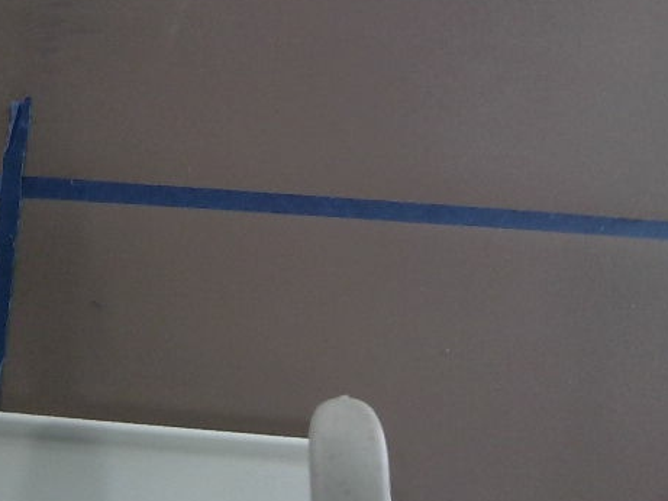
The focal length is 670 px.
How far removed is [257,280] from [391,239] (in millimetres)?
69

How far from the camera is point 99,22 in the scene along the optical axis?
316 millimetres

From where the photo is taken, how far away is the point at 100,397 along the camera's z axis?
0.950 feet

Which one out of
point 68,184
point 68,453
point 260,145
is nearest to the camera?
point 68,453

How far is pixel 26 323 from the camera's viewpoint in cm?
28.8

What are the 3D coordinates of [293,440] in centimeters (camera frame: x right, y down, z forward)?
(-1.8, 8.4, 29.5)

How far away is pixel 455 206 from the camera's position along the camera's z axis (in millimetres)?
338

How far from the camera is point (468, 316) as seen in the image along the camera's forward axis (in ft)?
1.084

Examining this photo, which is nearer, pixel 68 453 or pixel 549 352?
pixel 68 453

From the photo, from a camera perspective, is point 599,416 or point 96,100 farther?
point 599,416

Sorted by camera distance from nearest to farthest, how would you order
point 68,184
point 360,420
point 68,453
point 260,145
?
point 360,420 → point 68,453 → point 68,184 → point 260,145

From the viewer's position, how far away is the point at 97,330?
0.965ft

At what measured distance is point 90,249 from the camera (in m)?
0.299

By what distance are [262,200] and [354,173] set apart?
0.047 m

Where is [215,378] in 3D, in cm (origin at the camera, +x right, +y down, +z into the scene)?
(-5.4, 5.8, 30.1)

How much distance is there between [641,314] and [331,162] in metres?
0.176

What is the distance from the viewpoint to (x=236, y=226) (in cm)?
31.4

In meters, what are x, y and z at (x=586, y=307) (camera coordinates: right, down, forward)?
(0.126, 0.029, 0.344)

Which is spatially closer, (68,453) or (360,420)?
(360,420)

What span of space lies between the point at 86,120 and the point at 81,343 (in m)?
0.102

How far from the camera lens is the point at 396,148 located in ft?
1.104

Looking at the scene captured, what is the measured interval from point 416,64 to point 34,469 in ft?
0.855

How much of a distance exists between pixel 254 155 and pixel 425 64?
0.101m
